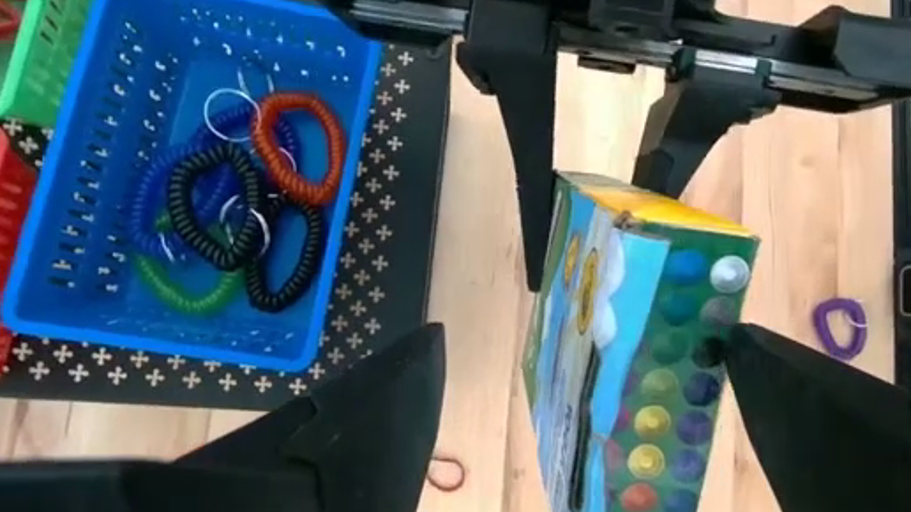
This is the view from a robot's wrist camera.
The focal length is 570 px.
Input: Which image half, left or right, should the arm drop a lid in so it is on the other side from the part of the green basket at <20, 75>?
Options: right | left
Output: right
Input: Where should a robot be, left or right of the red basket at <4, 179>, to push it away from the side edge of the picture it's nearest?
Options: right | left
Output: left
